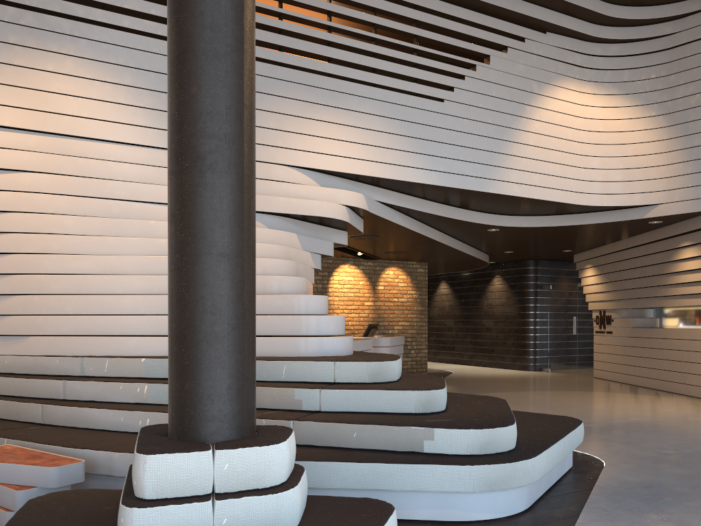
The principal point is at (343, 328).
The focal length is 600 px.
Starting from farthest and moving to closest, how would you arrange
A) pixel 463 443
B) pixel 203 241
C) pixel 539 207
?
1. pixel 539 207
2. pixel 463 443
3. pixel 203 241

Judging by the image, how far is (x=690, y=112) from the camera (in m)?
8.31

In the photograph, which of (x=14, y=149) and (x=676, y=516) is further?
(x=14, y=149)

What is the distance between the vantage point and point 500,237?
10780 millimetres

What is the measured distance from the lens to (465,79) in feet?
25.1

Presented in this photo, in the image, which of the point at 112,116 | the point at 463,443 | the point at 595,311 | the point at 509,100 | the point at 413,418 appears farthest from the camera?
the point at 595,311

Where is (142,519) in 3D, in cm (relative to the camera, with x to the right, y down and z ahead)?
(-73, 69, 218)

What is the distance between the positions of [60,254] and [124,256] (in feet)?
1.96

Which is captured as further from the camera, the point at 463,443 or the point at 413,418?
the point at 413,418

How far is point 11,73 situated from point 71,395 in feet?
9.31

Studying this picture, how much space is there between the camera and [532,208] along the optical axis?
9004 mm

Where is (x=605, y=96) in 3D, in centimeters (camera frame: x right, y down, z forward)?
(381, -336, 878)

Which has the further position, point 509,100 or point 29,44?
point 509,100

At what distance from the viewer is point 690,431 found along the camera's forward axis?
21.7ft

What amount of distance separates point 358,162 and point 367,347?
366 centimetres

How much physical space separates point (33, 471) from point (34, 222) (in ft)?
8.83

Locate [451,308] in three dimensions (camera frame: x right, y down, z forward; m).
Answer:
(3.05, -0.56, 17.06)

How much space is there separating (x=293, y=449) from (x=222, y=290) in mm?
754

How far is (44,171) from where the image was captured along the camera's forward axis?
534 centimetres

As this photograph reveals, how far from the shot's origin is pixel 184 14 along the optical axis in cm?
247

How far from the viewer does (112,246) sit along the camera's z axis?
5491 mm

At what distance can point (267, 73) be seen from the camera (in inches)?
250

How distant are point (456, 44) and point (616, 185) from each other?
10.4 feet
